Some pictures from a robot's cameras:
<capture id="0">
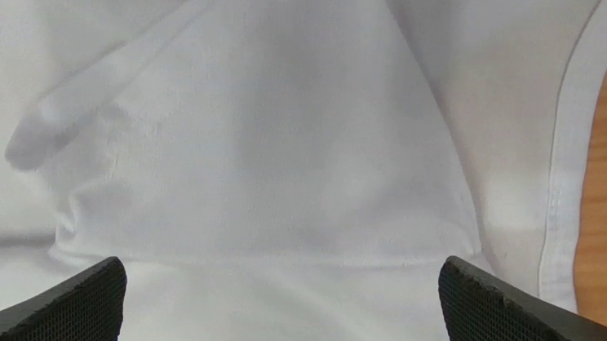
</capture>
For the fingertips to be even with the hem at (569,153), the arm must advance 6.2 cm.
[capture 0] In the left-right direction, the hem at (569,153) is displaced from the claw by 11.0 cm to the right.
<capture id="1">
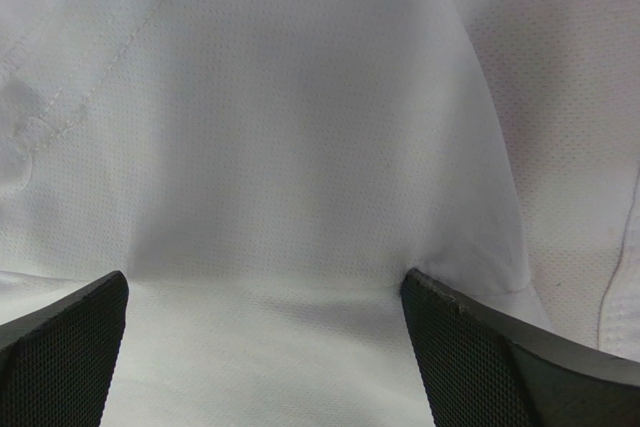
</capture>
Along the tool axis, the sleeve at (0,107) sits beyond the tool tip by 3.6 cm.
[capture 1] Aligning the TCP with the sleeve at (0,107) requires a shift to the left.
